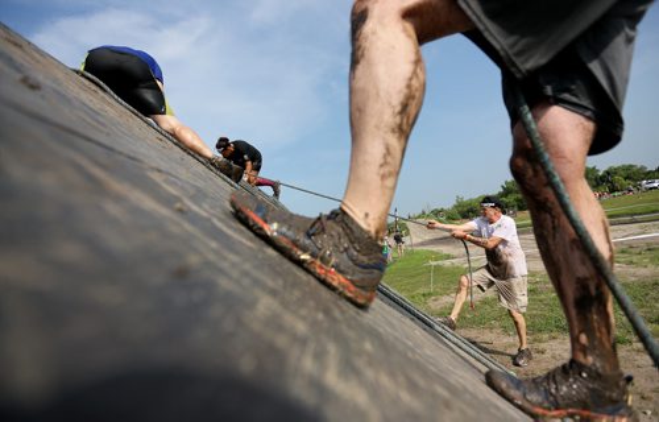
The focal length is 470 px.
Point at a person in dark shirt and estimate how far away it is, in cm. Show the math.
Location: (245, 161)
Endpoints: (220, 137), (278, 193)
Apparent size = √((278 - 220)² + (193 - 137)²) = 81 px
True size ≈ 82.3 cm
Distance = focal length × true size / apparent size = 470 × 82.3 / 81 = 477.5 cm
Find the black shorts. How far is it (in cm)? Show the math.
Location: (127, 79)
Endpoints: (90, 52), (165, 108)
Apparent size = √((165 - 90)² + (108 - 52)²) = 94 px
True size ≈ 52.0 cm
Distance = focal length × true size / apparent size = 470 × 52.0 / 94 = 260.0 cm
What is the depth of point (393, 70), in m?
0.986
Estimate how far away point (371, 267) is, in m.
0.953
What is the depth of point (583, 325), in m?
1.026
